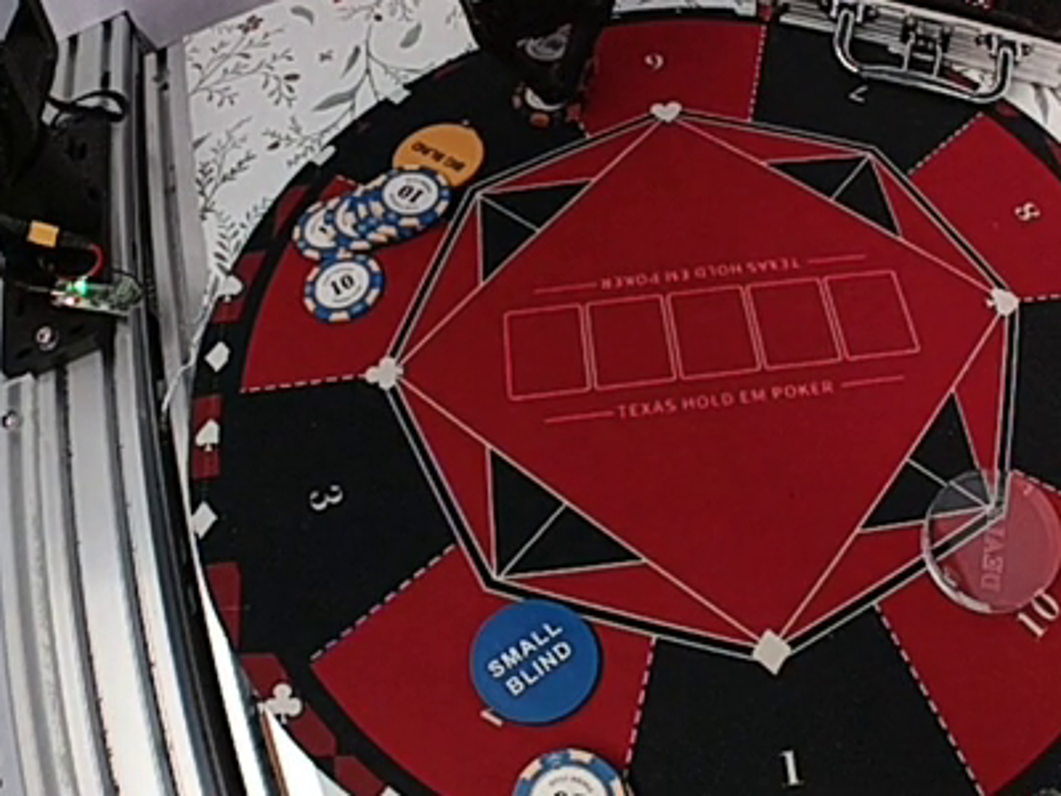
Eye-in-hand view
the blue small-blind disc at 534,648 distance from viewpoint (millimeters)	331
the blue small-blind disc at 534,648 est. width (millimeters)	49
